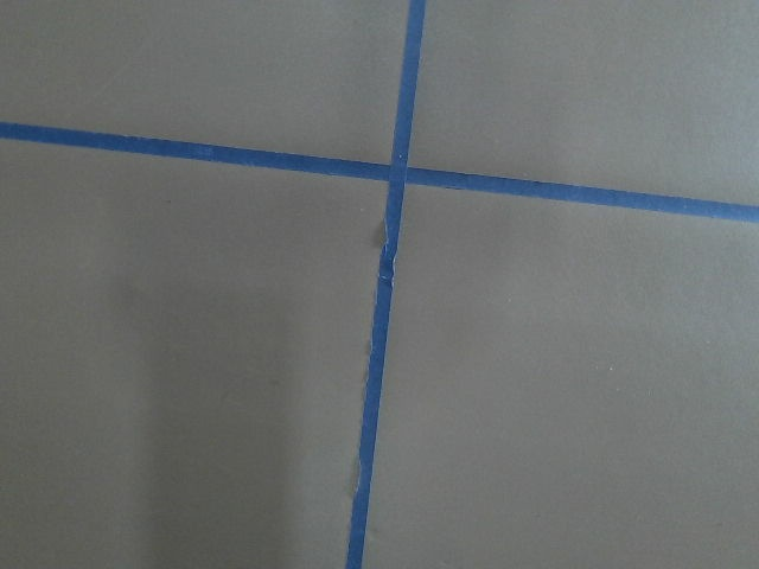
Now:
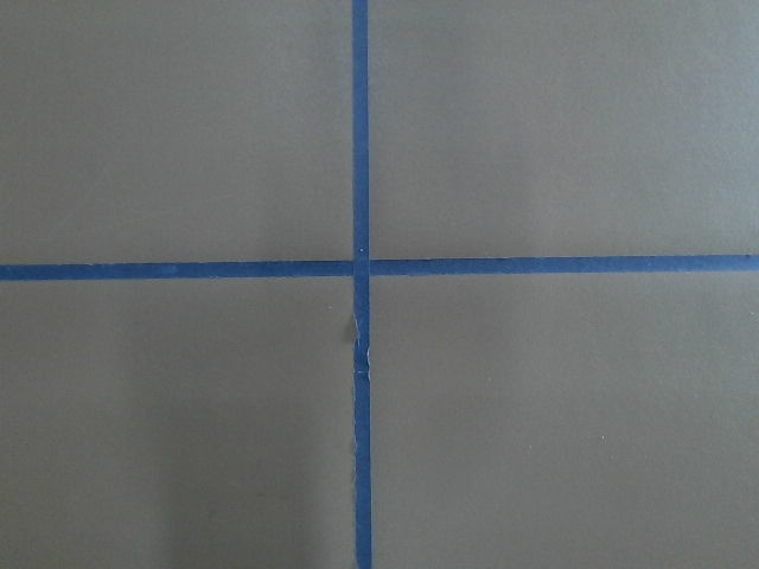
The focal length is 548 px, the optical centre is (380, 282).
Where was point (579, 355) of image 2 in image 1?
[601, 287]
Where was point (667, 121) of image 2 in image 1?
[727, 63]
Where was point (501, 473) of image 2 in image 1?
[508, 391]
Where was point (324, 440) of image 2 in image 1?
[341, 338]
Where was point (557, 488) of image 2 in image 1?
[560, 412]
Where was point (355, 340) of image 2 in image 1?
[383, 246]
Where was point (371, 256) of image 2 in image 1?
[410, 163]
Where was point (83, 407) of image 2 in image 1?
[108, 277]
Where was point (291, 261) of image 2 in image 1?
[328, 158]
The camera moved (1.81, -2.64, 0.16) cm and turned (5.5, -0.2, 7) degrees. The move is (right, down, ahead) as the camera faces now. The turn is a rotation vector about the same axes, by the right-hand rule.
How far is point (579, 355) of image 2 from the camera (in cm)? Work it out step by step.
Match in image 1: (601, 287)
Lens distortion: small
With the camera's turn undone = (601, 287) rotated by (-5.5, 0.2, -7) degrees = (606, 312)
Disparity in y = 312 − 355 = -43 px
Pixels from centre = 312 − 282 = 30 px
Depth = (focal length × move down − pixels from centre × move ahead) / disparity = (548 × (-2.64) − 30 × 0.16) / (-43) = (-1446.72 − 4.8) / (-43) = -1451.52 / (-43) = 33.8 cm
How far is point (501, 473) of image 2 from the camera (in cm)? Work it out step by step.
Match in image 1: (508, 391)
Lens distortion: small
With the camera's turn undone = (508, 391) rotated by (-5.5, 0.2, -7) degrees = (529, 430)
Disparity in y = 430 − 473 = -43 px
Pixels from centre = 430 − 282 = 148 px
Depth = (focal length × move down − pixels from centre × move ahead) / disparity = (548 × (-2.64) − 148 × 0.16) / (-43) = (-1446.72 − 23.68) / (-43) = -1470.4 / (-43) = 34.2 cm
